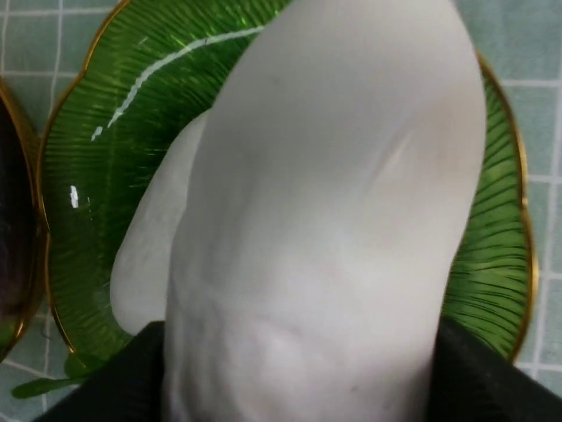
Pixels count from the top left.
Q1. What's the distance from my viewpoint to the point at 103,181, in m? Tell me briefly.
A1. The point at 103,181 sits 0.296 metres from the camera.

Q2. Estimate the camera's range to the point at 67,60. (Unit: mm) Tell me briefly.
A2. The point at 67,60 appears at a camera distance of 328 millimetres.

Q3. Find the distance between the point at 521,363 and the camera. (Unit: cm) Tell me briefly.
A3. The point at 521,363 has a depth from the camera of 22.8 centimetres.

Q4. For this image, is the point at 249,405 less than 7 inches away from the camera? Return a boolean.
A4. true

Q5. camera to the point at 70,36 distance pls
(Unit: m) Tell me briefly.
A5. The z-distance from the camera to the point at 70,36 is 0.326 metres.

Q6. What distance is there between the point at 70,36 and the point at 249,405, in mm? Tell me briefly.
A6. The real-world distance between the point at 70,36 and the point at 249,405 is approximately 307 millimetres.

